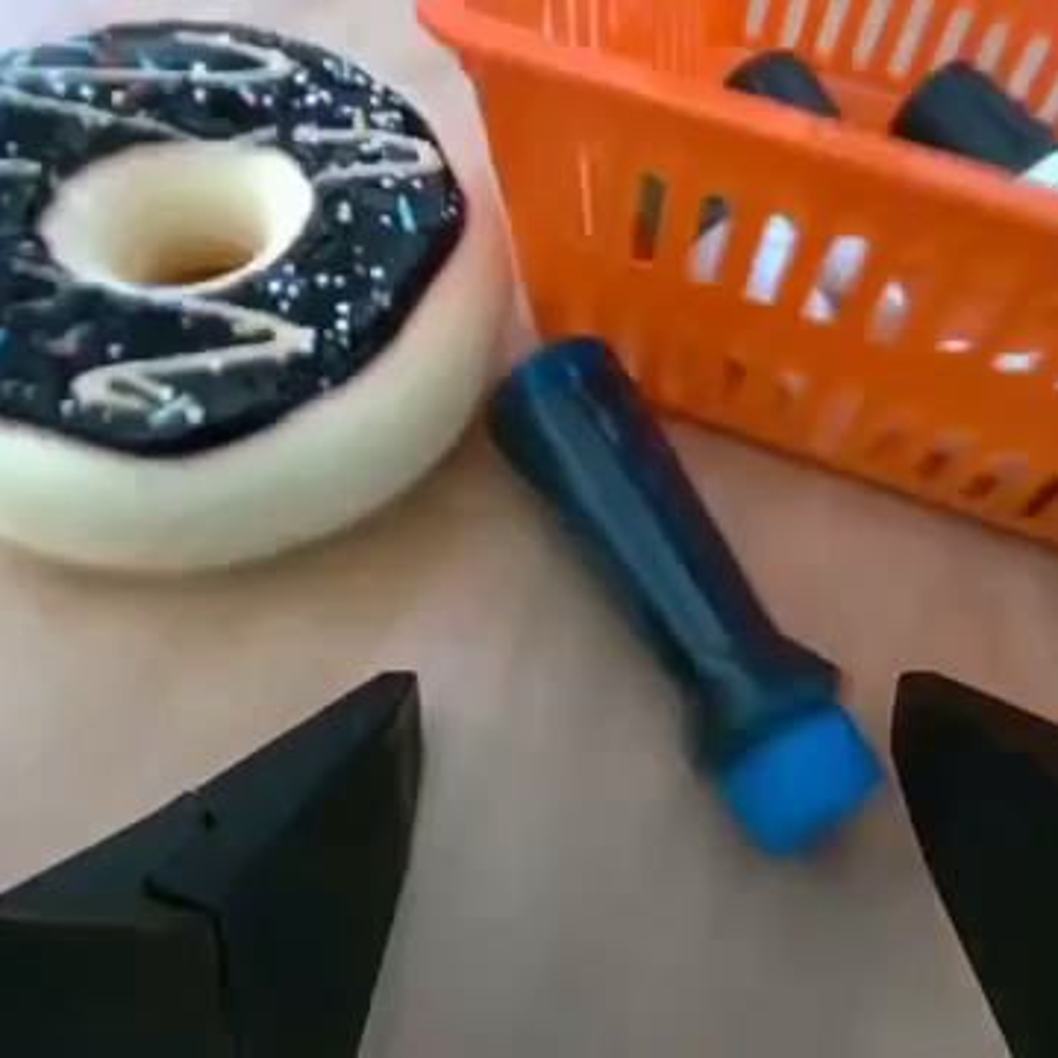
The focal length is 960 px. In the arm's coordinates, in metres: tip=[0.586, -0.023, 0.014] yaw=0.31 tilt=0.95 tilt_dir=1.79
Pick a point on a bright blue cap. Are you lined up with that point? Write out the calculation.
Bright blue cap: at (800, 783)
Spot straight below the gripper: (654, 704)
Offset right in the picture ~ 0.014 m
Offset up in the picture ~ -0.012 m
Picture right, in the arm's axes = (cos(yaw), sin(yaw)) = (cos(0.31), sin(0.31)) = (0.952, 0.305)
Picture up, in the arm's axes = (-sin(yaw), cos(yaw)) = (-0.305, 0.952)
Move = offset right * picture right + offset up * picture up = 0.014 * (0.952, 0.305) + (-0.012) * (-0.305, 0.952) = (0.017, -0.007) m
New position = tip + move = (0.586, -0.023) + (0.017, -0.007) = (0.603, -0.030) m
Length of the move = sqrt(0.017**2 + (-0.007)**2) = 0.018 m
Lined up (within 0.02 m)? 0.018 < 0.02, so yes
